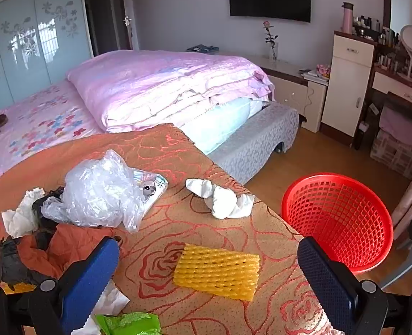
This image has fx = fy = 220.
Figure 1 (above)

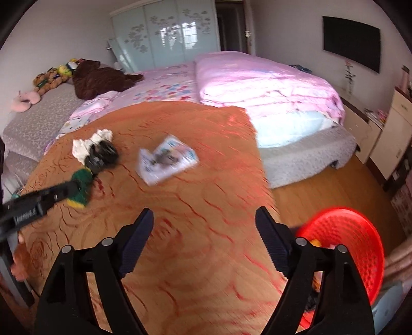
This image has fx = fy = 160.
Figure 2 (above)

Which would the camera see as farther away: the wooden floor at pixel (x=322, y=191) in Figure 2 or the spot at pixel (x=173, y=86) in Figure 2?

the spot at pixel (x=173, y=86) in Figure 2

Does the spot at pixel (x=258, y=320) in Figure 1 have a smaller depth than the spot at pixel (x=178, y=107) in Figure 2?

yes

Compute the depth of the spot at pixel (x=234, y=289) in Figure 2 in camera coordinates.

approx. 10.9 centimetres

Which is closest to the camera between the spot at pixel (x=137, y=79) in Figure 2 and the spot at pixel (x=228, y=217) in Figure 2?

the spot at pixel (x=228, y=217) in Figure 2

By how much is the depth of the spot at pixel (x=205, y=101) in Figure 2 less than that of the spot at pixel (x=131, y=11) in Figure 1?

274.6 centimetres

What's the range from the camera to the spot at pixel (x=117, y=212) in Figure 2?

approx. 17.6 centimetres

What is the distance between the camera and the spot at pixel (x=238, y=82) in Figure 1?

approx. 98.5 centimetres

